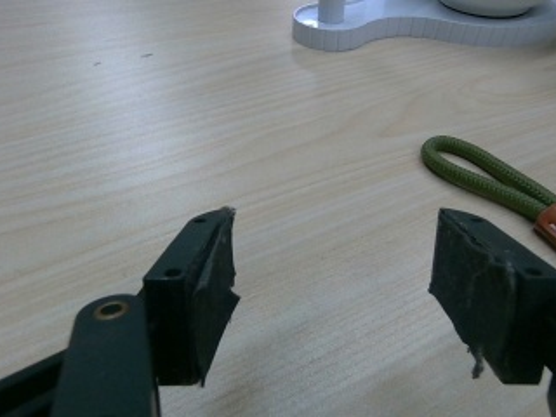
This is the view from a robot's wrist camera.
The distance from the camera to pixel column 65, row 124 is 21 centimetres.
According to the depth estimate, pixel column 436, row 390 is 11 centimetres from the camera.
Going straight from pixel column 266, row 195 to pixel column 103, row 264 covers 7 centimetres.
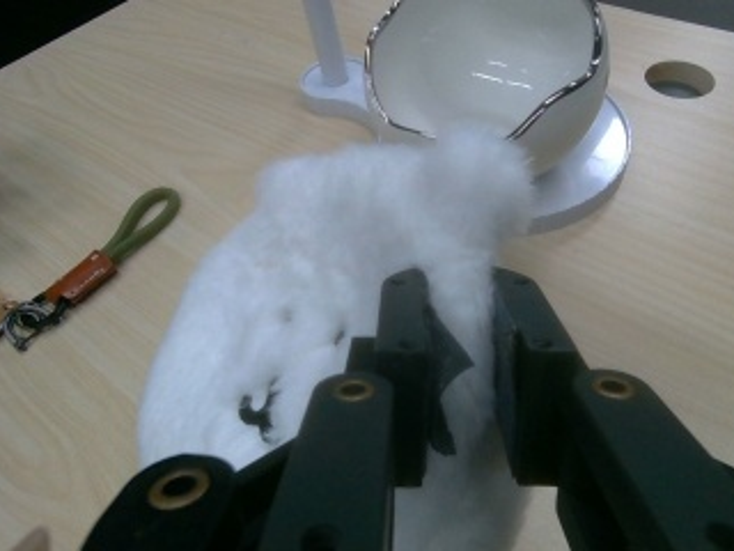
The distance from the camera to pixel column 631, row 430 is 6 centimetres.
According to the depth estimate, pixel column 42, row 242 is 35 centimetres from the camera.
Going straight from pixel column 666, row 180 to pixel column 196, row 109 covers 36 centimetres.
